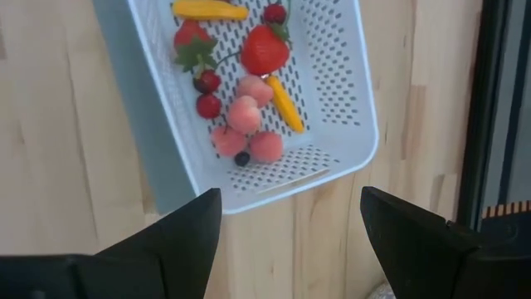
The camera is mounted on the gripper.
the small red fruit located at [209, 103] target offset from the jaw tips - left by 6.2 cm, then up by 1.0 cm, then forward by 14.7 cm
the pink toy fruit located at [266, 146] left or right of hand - left
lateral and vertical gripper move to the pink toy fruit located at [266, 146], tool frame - left by 1.1 cm, then down by 2.9 cm
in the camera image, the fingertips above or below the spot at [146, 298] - above
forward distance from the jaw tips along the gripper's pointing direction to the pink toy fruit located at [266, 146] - 14.1 cm
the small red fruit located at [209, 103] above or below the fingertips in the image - above
